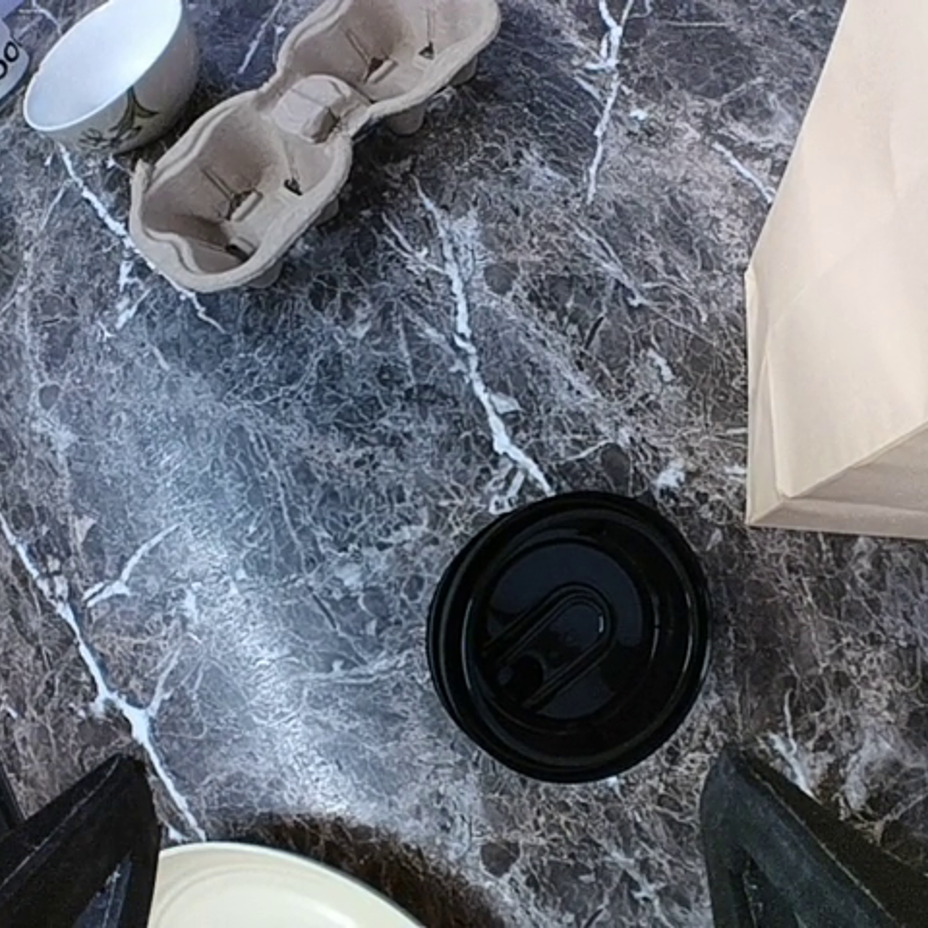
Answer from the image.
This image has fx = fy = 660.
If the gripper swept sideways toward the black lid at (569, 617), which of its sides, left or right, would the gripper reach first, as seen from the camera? left
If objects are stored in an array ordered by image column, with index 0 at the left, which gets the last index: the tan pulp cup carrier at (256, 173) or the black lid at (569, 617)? the black lid
